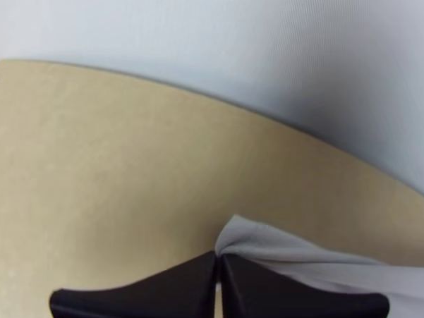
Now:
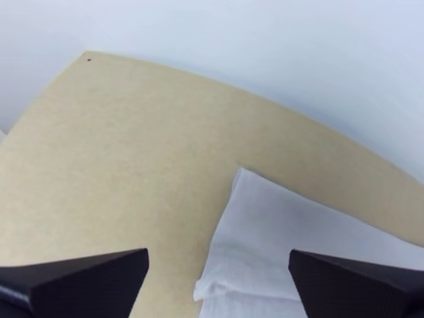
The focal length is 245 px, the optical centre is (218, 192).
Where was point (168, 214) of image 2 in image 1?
out of view
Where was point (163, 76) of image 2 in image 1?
[109, 101]
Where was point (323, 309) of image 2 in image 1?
on the gripper
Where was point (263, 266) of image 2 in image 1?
out of view
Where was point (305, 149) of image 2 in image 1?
[386, 250]
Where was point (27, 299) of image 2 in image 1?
on the gripper
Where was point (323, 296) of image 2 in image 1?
on the gripper
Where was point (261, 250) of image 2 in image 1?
out of view
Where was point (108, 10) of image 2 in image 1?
out of view
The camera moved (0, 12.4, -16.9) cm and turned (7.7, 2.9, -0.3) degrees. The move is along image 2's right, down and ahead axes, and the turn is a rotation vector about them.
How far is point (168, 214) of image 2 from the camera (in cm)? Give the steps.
Same point in image 1: out of view, so can't triangulate
Depth ≈ 22.1 cm
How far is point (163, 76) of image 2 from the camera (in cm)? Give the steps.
Same point in image 1: (109, 101)
Lens distortion: too large to triangulate
Depth ≈ 31.1 cm
